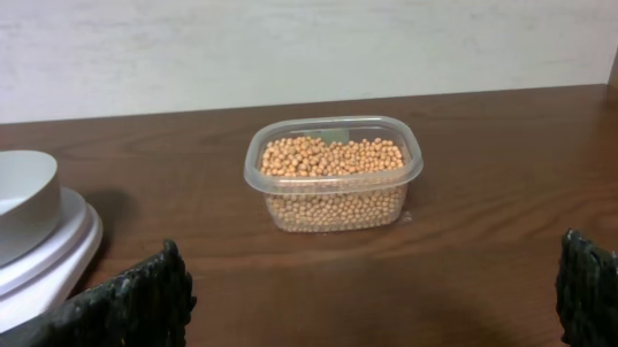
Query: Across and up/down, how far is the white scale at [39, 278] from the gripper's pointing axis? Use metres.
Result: You'd move 0.245 m left and 0.135 m down.
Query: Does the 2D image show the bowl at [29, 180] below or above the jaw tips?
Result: In the 2D image, the bowl at [29, 180] is above the jaw tips.
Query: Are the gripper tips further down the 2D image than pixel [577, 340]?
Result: No.
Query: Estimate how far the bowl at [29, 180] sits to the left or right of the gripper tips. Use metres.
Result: 0.267 m left, more or less.
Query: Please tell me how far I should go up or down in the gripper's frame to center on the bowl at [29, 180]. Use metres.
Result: Move the gripper 0.076 m down.
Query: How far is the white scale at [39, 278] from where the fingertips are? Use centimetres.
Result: About 31.2 cm.
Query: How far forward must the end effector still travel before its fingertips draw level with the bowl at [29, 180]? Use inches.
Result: Looks like 7.1 in.
